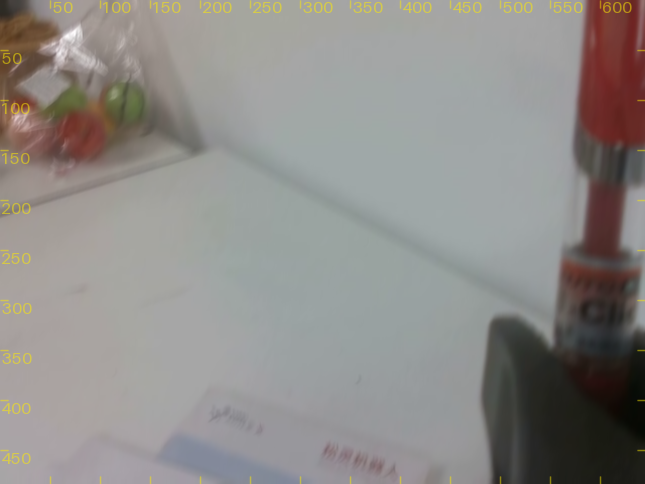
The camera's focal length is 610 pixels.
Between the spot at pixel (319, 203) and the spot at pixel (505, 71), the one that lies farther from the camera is the spot at pixel (319, 203).
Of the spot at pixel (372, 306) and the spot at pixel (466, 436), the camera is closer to the spot at pixel (466, 436).
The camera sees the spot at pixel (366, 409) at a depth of 46.8 centimetres.
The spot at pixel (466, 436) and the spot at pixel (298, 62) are 44.6 centimetres apart.
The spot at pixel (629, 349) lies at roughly 9.7 centimetres from the camera.
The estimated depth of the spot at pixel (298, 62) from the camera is 69.1 centimetres.
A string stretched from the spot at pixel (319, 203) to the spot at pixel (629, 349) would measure 68.2 centimetres.
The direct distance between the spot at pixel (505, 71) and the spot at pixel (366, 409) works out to 29.4 centimetres.
